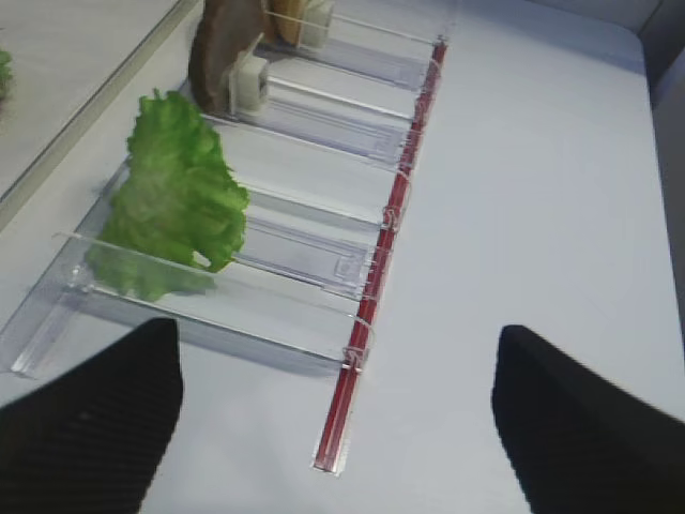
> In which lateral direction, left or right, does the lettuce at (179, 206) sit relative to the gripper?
left
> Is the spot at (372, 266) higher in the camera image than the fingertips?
Yep
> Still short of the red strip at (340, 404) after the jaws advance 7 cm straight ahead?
Yep
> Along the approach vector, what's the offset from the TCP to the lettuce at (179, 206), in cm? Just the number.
16.4
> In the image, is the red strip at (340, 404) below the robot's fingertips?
Yep
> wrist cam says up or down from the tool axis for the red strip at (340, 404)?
down
